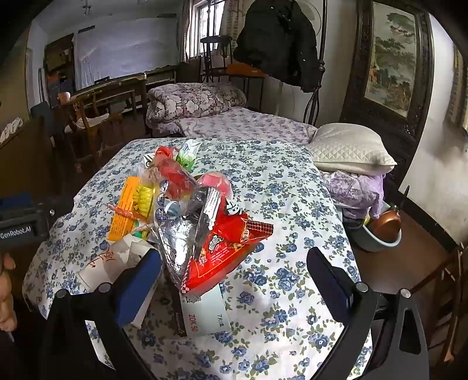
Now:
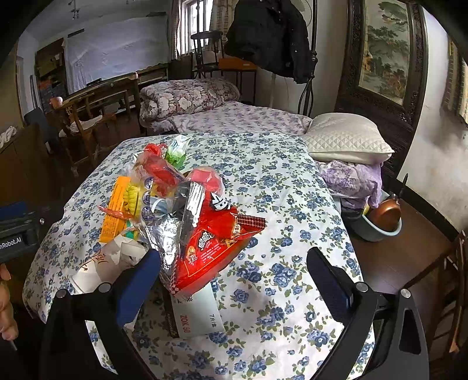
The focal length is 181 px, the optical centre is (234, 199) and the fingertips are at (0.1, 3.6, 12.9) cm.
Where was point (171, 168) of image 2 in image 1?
[185, 172]
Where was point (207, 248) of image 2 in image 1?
[216, 251]
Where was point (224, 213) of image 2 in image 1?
[235, 218]
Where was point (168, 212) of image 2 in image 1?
[180, 214]
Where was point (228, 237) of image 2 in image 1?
[237, 241]
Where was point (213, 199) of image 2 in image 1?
[227, 204]
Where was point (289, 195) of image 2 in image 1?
[294, 203]
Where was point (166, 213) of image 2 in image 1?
[178, 215]
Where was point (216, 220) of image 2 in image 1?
[226, 224]
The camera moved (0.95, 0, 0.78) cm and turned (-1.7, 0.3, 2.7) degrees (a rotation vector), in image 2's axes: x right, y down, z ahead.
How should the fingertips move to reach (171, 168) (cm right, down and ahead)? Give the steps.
In image 1: (185, 172)
Lens distortion: too large to triangulate
Depth by eye ≈ 17.0 cm
Right of the camera ≈ -6.3 cm
Down from the camera ≈ -3.1 cm
From the fingertips = (right, down, depth) - fingertips = (-6.3, -3.1, 17.0) - (0.1, 3.6, 12.9) = (-6.4, -6.7, 4.1) cm
Between the fingers? no
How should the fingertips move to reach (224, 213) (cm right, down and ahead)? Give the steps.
In image 1: (235, 218)
Lens distortion: small
With the camera's turn undone = (235, 218) rotated by (1.7, -0.3, -2.7) degrees = (235, 213)
Shift in x = 235 - 224 = 11 px
Pixels from centre = 235 - 234 = 1 px
Depth = (focal length × move right - pixels from centre × move ahead) / shift = (181 × 0.95 - 1 × 0.78) / 11 = (171.95 - 0.78) / 11 = 171.17 / 11 = 15.6 cm
Right of the camera = (x - centre x) × depth / focal length = (224 - 234) × 15.6 / 181 = -0.9 cm
Down from the camera = (y - centre y) × depth / focal length = (213 - 199) × 15.6 / 181 = 1.2 cm
From the fingertips = (right, down, depth) - fingertips = (-0.9, 1.2, 15.6) - (0.1, 3.6, 12.9) = (-1.0, -2.4, 2.7) cm
Between the fingers? no
